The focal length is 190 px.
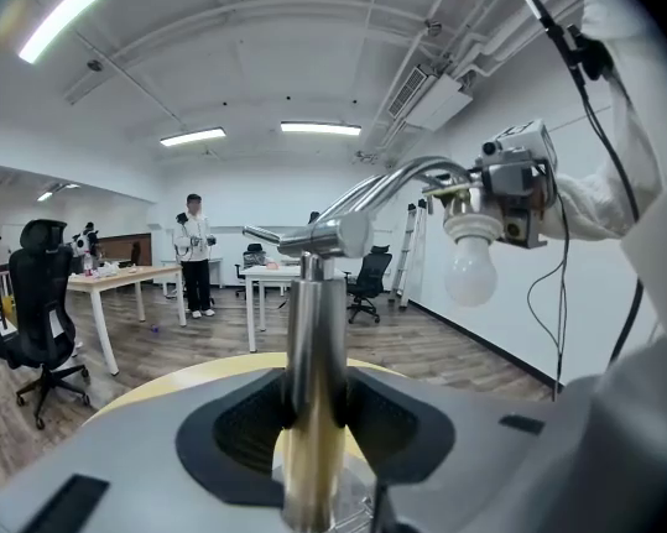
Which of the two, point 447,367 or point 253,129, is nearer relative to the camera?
point 447,367

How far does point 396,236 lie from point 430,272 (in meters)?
1.413

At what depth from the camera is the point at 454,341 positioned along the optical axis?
6.492 ft

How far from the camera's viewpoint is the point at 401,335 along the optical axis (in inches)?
84.99

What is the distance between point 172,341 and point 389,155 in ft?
16.267

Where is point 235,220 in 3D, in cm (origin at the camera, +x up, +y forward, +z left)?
(106.0, 381.9, 218.5)

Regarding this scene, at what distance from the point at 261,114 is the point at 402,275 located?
398.7 cm

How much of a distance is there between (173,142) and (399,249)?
4878 mm

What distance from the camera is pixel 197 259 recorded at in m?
2.090

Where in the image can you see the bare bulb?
[470, 270]

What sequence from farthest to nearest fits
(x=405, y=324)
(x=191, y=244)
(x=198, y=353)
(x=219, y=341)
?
1. (x=405, y=324)
2. (x=191, y=244)
3. (x=219, y=341)
4. (x=198, y=353)

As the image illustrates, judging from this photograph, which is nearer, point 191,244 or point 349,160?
point 191,244

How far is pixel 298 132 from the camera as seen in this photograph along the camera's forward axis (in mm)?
3242

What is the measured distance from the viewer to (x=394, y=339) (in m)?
2.050

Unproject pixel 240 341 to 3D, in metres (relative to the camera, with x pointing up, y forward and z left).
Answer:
(-0.794, 1.718, 0.960)

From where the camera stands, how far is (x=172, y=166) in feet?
11.131

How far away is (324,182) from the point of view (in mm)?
4028

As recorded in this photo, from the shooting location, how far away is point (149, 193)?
3.005m
